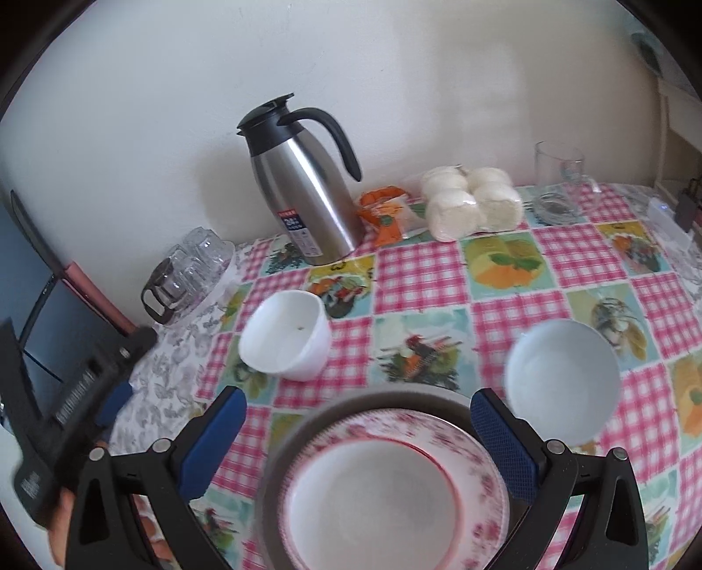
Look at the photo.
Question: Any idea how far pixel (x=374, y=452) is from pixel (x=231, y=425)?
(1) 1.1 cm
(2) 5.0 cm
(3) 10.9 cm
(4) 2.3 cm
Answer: (3)

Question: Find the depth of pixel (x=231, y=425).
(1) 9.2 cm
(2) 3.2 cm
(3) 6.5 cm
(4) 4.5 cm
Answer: (1)

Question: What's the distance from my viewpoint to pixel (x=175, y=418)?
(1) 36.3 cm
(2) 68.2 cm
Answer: (1)

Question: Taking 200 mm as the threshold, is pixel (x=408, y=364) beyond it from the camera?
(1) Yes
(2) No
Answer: (1)

